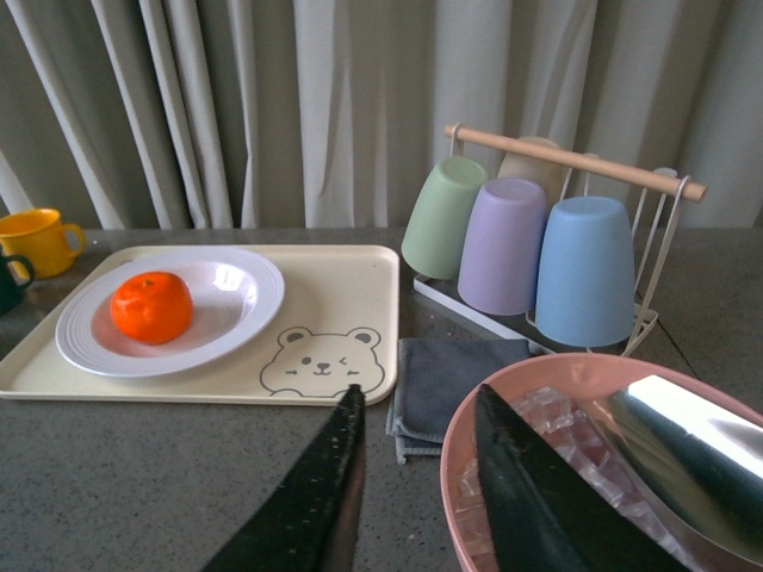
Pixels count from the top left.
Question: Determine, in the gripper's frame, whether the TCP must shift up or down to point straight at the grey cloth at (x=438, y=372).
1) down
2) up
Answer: 1)

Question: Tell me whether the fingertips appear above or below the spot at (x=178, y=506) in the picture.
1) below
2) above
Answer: 2)

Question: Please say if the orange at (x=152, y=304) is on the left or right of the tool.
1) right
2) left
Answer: 2)

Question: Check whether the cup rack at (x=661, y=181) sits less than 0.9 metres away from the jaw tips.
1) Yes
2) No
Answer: 1)

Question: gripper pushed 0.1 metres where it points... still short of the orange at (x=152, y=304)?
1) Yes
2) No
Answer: 1)

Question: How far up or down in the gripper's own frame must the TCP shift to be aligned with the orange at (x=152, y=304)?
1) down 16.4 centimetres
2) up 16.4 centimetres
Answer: 1)

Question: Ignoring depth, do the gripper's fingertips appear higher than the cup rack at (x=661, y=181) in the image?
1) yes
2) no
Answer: 2)

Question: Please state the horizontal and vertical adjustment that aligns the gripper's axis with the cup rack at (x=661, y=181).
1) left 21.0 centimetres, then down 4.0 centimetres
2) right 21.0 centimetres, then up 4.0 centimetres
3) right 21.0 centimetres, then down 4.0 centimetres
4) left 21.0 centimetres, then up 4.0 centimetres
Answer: 3)

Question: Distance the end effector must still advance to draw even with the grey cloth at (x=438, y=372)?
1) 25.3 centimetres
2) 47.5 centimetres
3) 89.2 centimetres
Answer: 1)

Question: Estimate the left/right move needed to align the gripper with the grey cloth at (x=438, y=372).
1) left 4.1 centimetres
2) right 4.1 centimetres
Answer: 2)

